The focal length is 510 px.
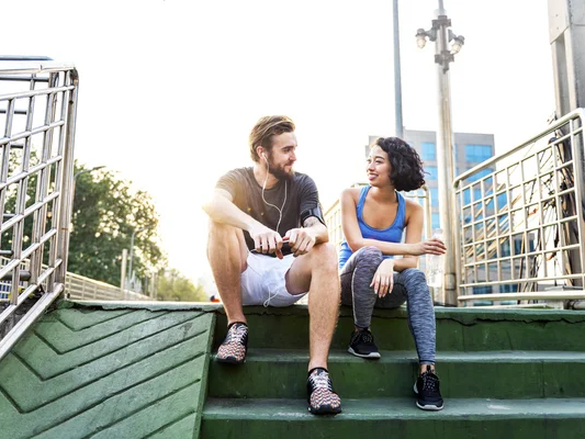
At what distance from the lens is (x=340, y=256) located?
3.26 meters

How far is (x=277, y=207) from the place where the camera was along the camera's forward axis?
2.80 metres

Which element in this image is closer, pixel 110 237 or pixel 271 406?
pixel 271 406

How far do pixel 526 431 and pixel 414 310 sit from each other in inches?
26.3

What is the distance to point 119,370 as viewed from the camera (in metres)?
2.18

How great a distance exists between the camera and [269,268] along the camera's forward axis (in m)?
2.67

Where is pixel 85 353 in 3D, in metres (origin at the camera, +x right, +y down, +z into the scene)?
(-0.95, 0.62, 2.31)

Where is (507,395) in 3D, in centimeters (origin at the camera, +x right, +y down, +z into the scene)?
(102, 84, 242)

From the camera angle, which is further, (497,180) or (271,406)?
(497,180)

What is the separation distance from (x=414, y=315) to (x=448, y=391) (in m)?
0.39

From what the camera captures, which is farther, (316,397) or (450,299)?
(450,299)

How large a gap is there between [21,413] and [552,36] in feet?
17.9

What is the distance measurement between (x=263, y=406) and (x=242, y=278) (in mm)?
704

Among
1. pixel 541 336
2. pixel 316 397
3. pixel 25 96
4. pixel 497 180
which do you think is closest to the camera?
pixel 316 397

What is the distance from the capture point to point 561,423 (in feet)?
6.86

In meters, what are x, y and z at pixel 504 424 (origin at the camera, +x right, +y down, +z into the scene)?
(0.86, 0.83, 2.07)

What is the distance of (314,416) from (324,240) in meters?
0.81

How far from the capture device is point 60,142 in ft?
9.46

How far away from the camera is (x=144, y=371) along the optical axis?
7.09ft

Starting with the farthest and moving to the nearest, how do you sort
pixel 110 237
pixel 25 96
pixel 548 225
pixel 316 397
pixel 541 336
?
1. pixel 110 237
2. pixel 548 225
3. pixel 541 336
4. pixel 25 96
5. pixel 316 397

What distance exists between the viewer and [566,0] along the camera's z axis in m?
4.83

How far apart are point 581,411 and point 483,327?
2.33 ft

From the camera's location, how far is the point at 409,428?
6.66 feet
